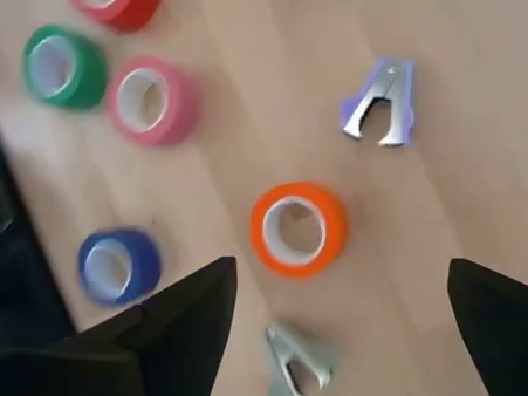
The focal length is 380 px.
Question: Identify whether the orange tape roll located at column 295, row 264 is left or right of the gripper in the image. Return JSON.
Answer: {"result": "left"}

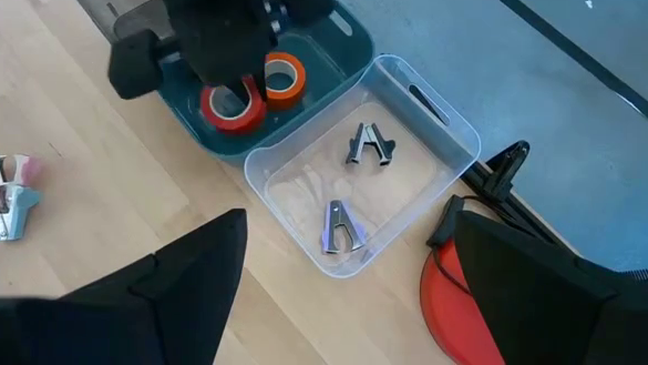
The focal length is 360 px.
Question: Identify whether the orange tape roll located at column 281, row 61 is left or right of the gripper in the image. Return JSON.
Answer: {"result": "left"}

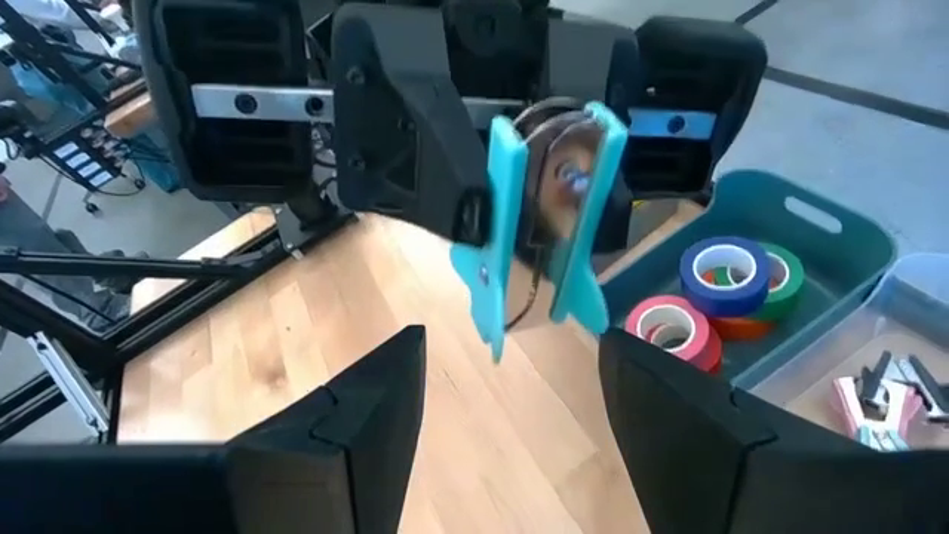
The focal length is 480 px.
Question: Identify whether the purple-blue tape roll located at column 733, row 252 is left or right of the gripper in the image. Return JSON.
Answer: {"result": "right"}

